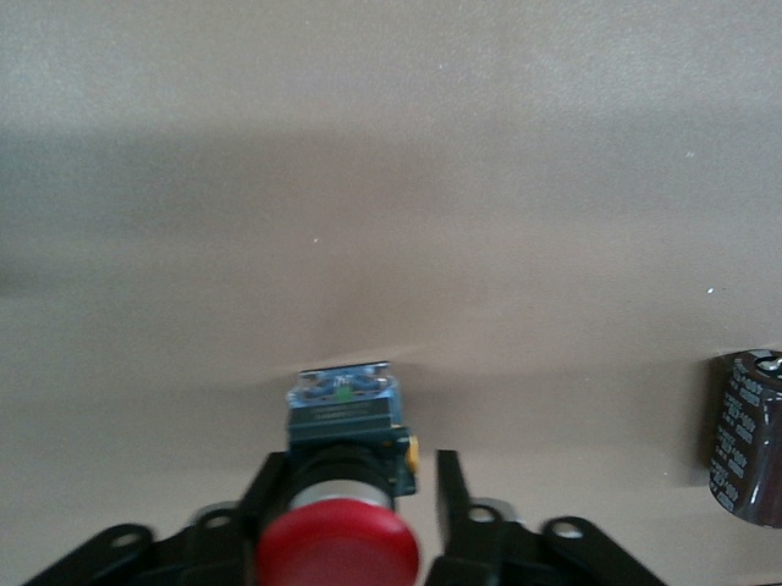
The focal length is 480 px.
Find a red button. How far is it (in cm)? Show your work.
Pixel: (337, 542)
Opposite edges: (259, 542), (416, 542)
Size in pixels = 416 - 259 = 157 px
Physical size ≈ 3.7 cm
Distance = focal length × physical size / size in pixels = 480 × 3.7 / 157 = 11.3 cm
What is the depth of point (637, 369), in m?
0.182
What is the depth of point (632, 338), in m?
0.177
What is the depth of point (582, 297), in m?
0.170
